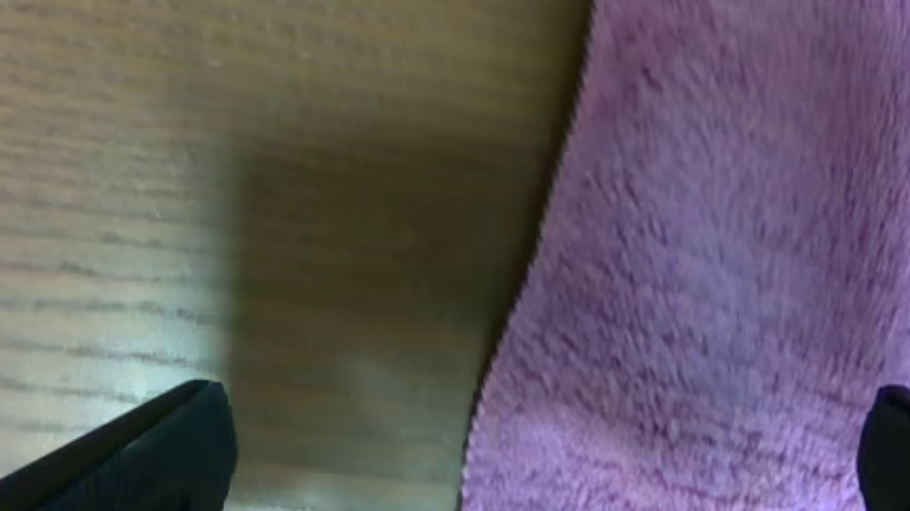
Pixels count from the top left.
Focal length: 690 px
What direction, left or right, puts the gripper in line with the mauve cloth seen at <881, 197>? right
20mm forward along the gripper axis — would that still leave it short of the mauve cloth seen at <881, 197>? yep
